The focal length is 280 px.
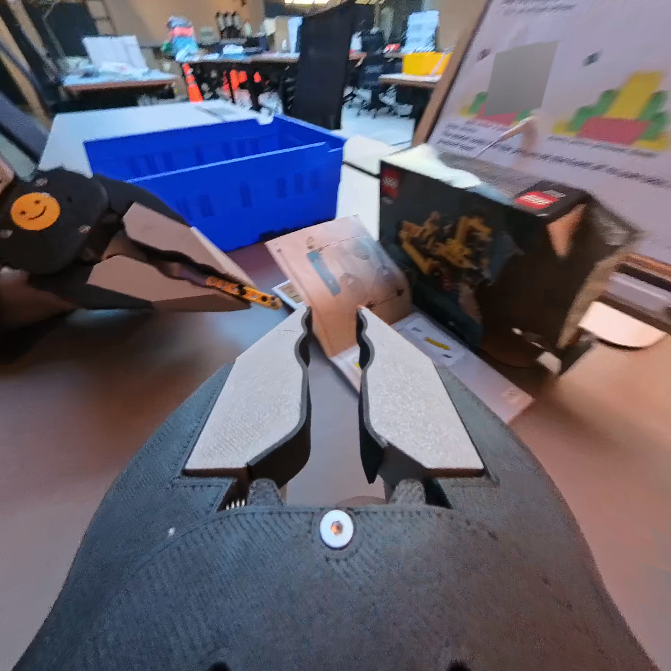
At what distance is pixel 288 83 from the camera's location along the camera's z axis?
10.375ft

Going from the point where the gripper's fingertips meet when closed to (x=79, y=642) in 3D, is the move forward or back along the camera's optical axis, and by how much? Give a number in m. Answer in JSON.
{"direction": "back", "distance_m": 0.115}

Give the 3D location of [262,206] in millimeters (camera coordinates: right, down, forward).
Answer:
(-90, -160, 348)

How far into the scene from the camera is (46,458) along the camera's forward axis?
188 mm

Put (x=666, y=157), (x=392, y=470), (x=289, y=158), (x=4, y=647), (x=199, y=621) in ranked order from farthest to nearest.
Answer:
(x=289, y=158)
(x=666, y=157)
(x=4, y=647)
(x=392, y=470)
(x=199, y=621)

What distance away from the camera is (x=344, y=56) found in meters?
1.090

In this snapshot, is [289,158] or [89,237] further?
[289,158]

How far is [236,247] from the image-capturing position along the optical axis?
0.366 m

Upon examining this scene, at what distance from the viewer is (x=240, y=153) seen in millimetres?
471

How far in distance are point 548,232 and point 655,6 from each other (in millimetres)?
177

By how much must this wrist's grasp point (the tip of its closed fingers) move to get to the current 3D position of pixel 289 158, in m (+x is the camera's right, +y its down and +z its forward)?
(-0.053, -0.191, 0.173)

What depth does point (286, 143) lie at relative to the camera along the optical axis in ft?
1.538

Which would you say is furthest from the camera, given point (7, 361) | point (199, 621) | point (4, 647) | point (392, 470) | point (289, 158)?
point (289, 158)

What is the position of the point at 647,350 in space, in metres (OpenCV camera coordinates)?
(0.266, 0.013, 0.240)

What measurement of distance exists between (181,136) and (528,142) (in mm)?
454

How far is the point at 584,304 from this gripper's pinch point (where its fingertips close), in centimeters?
14.4

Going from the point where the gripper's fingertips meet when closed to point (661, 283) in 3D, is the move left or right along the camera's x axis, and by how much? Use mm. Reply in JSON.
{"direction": "right", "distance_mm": 211}

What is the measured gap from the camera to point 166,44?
479.9 cm

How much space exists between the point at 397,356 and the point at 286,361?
0.039 meters

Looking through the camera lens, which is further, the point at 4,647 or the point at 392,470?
the point at 4,647

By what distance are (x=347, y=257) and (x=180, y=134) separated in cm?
36.9

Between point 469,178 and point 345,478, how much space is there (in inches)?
8.25

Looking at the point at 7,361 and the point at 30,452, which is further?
the point at 7,361

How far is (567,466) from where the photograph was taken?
0.581 ft

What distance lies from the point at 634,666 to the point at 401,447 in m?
0.043

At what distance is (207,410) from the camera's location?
7.7 cm

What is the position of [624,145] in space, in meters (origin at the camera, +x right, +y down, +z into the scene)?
(0.197, -0.130, 0.192)
